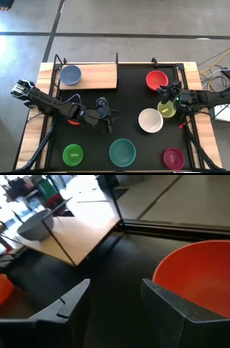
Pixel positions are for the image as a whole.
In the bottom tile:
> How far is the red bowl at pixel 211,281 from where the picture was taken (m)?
0.245 meters
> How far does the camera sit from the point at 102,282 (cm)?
31.8 centimeters
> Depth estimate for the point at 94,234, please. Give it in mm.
402 millimeters
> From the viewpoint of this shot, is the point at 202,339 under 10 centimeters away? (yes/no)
Yes
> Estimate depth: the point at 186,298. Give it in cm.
24.8 centimeters
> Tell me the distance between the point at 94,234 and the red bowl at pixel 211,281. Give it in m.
0.275 meters
